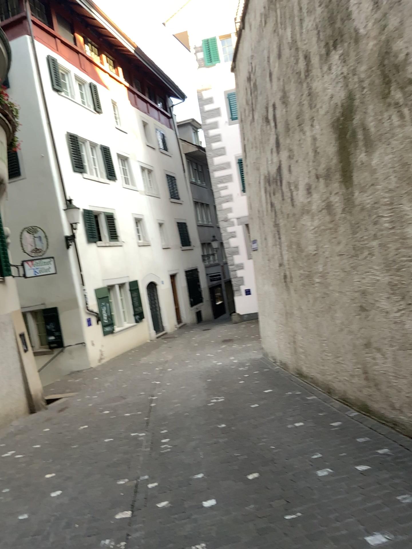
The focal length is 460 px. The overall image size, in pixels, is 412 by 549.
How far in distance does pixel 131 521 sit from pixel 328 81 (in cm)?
409

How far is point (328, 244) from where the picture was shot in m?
4.86

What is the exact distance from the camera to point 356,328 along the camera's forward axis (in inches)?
169

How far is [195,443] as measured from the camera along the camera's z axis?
4719 mm

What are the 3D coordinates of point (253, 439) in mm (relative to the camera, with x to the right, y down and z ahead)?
(474, 1685, 4496)

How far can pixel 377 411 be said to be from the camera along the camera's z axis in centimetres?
404

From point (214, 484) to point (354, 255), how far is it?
7.54ft

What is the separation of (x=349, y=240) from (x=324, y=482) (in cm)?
211

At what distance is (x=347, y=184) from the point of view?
4098mm

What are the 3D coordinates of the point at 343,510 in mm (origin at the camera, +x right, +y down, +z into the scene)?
(825, 1443, 2723)

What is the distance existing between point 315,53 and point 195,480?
13.8 ft

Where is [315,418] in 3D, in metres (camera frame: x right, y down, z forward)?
(1.15, 1.56, 4.77)

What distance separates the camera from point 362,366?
4.26 meters

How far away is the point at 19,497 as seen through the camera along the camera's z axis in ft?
13.2

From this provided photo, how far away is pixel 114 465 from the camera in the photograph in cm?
455

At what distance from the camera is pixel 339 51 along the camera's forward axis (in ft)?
13.1
